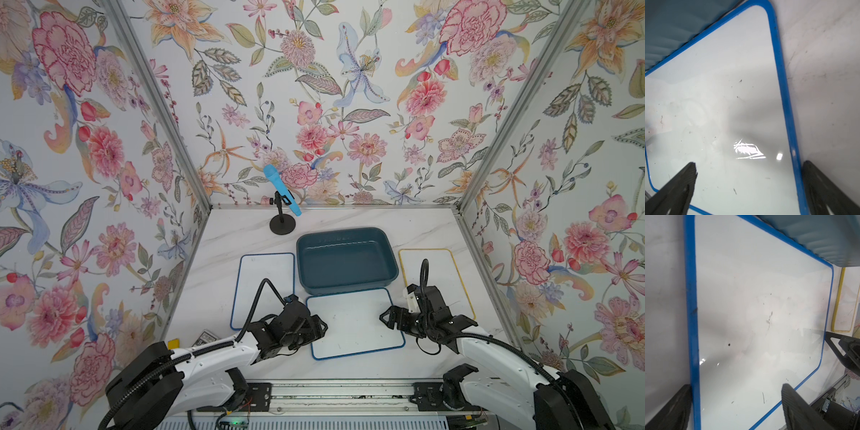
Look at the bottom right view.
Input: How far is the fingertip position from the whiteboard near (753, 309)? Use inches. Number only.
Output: 3.0
